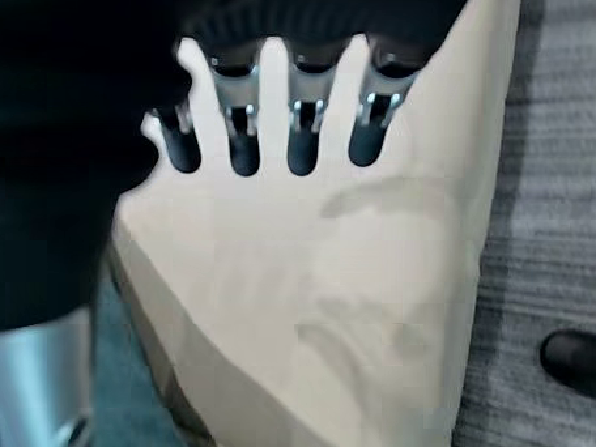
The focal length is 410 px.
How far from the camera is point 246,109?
150 millimetres

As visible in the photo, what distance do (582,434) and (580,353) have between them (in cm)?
9.3

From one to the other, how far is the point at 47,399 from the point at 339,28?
0.085 meters

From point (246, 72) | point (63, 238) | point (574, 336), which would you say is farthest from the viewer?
point (574, 336)

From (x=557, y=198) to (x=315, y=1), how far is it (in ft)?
1.834

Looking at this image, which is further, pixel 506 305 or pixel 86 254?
pixel 506 305

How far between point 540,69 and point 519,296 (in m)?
0.306

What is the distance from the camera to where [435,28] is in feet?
0.289

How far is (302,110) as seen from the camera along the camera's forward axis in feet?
0.508

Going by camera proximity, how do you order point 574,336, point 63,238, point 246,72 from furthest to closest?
point 574,336 > point 246,72 > point 63,238

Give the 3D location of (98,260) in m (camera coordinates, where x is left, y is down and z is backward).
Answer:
(0.033, 0.006, -0.067)

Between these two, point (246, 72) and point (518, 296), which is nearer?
point (246, 72)

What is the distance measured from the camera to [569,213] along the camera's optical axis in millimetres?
525

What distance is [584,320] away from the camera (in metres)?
0.492

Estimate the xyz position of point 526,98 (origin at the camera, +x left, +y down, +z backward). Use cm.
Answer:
(-30.5, -16.7, -57.9)

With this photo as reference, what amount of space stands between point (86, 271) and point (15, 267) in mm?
10

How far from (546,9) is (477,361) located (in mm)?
489

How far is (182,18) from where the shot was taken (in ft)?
0.201

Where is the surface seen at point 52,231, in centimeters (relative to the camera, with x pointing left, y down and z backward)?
(3.6, 0.1, -5.9)

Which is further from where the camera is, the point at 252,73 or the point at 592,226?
the point at 592,226

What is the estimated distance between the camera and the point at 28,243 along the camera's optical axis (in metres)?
0.058

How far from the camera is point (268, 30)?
0.084 metres

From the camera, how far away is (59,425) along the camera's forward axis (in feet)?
0.213
